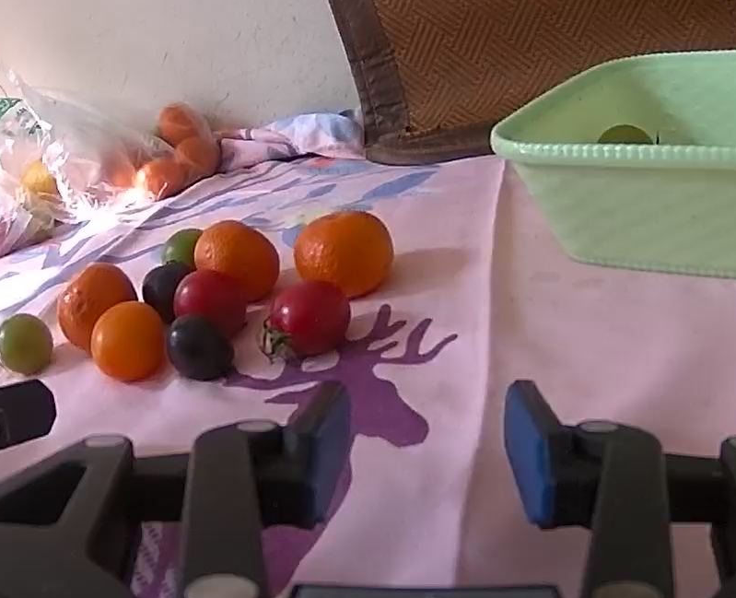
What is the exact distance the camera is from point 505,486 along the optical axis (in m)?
0.164

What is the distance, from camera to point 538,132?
0.280 meters

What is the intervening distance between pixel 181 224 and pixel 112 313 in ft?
0.594

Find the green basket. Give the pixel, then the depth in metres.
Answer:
(717,205), 0.200 metres

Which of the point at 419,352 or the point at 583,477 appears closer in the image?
the point at 583,477

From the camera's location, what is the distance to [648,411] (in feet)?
0.567

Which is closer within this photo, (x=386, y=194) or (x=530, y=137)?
(x=530, y=137)

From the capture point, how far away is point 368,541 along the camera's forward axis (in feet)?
0.533

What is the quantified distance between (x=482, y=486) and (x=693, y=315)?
9.5 centimetres

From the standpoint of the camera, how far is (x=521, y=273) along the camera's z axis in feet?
0.856

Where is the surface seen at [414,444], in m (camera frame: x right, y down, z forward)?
(0.013, 0.041, 0.191)

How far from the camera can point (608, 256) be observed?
24.6 centimetres

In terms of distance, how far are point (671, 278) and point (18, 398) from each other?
0.221 metres

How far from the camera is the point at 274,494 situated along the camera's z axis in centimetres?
9.3

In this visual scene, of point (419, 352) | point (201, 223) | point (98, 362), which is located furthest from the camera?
point (201, 223)

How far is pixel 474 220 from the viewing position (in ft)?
1.042

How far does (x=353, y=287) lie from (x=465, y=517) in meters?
0.131

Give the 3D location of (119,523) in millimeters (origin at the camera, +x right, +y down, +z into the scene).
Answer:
(-31, 28, 79)
